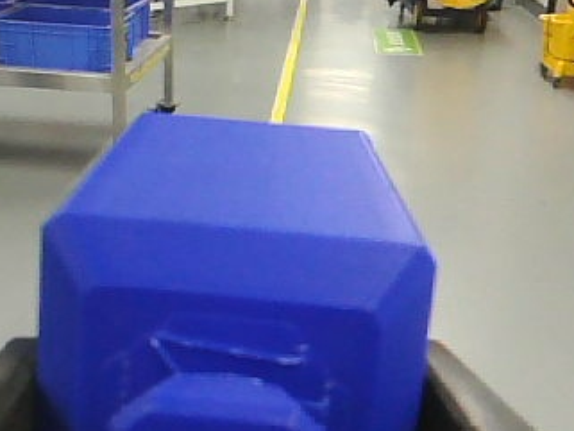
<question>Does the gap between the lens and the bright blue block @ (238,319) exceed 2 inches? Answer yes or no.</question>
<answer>Yes</answer>
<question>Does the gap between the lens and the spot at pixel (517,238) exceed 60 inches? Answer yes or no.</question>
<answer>Yes</answer>
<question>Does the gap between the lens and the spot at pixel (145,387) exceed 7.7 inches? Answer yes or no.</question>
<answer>No</answer>
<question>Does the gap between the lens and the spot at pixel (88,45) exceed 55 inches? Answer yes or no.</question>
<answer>Yes</answer>
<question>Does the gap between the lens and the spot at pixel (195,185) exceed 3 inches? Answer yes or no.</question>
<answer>Yes</answer>
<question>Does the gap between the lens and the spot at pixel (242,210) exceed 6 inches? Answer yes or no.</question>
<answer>No</answer>
